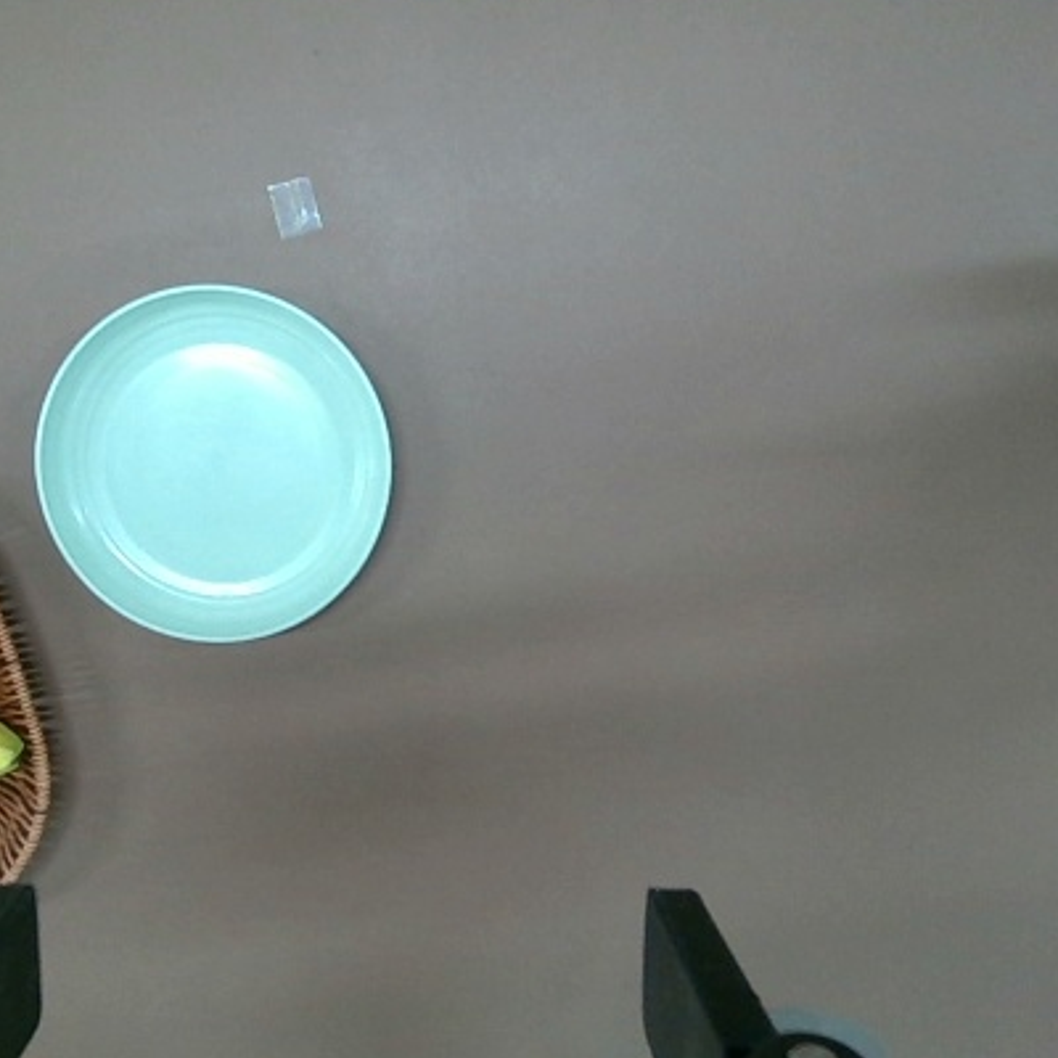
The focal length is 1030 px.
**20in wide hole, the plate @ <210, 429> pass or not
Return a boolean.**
True

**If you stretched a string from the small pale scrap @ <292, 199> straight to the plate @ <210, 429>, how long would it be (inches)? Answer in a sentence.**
The Euclidean distance from the small pale scrap @ <292, 199> to the plate @ <210, 429> measures 5.4in.

